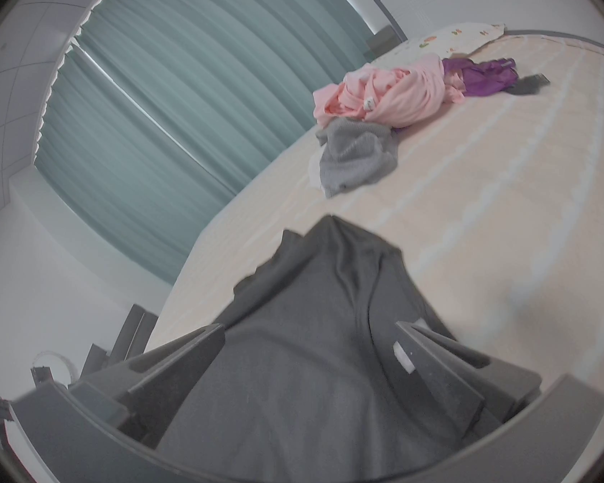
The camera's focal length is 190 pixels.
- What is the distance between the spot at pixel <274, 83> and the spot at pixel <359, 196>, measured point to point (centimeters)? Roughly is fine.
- approx 132 centimeters
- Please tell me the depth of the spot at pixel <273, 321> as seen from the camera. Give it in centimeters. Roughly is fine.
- Somewhere near 22 centimeters.
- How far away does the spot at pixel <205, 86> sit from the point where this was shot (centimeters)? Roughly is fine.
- About 98 centimeters.
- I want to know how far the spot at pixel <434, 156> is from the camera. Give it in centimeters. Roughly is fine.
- It's roughly 20 centimeters from the lens.
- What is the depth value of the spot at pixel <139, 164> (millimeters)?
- Maybe 1237 millimeters.
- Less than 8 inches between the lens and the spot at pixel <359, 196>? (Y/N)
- N
